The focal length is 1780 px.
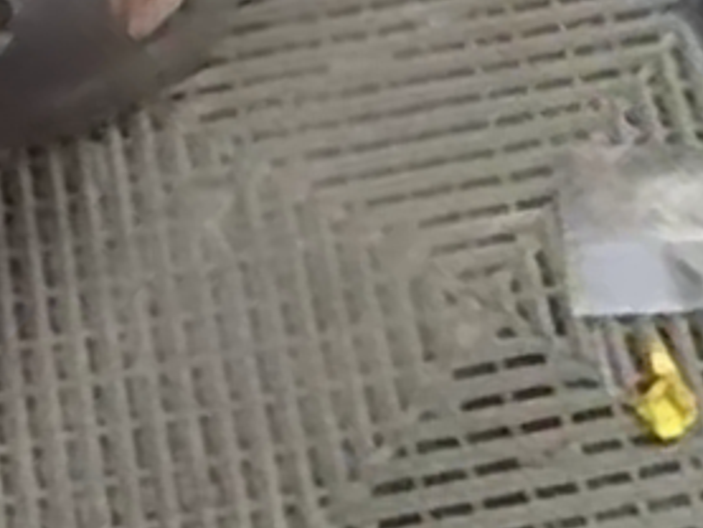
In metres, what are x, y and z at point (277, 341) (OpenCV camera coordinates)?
(-0.029, 0.030, 0.690)

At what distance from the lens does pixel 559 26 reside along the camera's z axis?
0.728 meters

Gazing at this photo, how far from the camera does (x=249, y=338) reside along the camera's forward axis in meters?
0.692

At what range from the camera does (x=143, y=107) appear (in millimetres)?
720

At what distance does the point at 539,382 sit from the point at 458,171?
0.301 ft

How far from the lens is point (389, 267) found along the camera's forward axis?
69.9cm

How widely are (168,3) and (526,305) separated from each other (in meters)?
0.186

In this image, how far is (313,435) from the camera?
67.9cm

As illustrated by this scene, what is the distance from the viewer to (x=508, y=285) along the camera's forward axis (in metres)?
0.690

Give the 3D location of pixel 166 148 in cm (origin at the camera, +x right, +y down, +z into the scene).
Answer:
(-7.5, -4.7, 71.6)

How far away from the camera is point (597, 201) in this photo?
2.296 ft

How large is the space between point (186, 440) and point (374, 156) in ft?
0.447

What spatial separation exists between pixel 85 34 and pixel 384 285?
153 mm

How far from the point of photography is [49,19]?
690mm

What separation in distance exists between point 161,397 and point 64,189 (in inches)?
3.70

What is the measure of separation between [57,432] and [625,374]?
21.7 centimetres

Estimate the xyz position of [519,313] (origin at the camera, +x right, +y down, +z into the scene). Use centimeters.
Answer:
(6.5, 1.9, 68.7)

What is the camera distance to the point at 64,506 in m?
0.671
